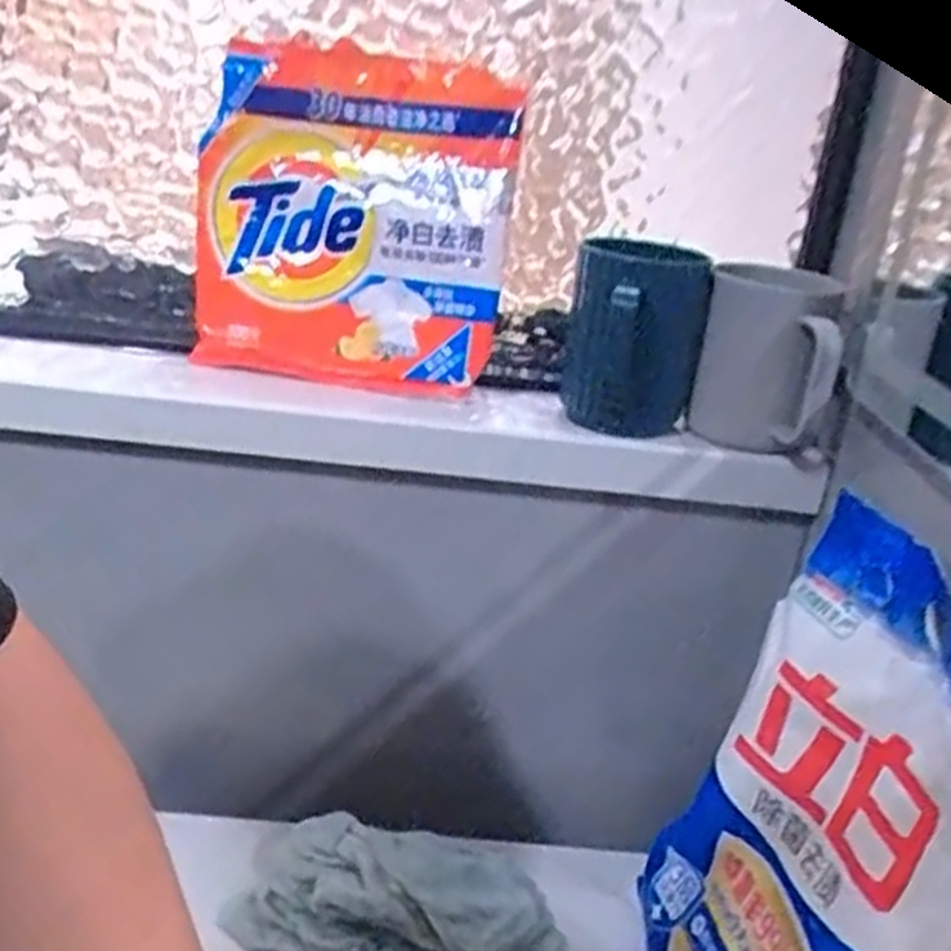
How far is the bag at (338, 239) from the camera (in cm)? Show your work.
Edge pixels: (348, 41), (348, 386)
True span ≈ 21.7 cm
Apparent span = 386 - 41 = 345 px
Focal length ≈ 970 px
Distance from the camera = focal length × true span / apparent span = 970 × 21.7 / 345 = 61.0 cm
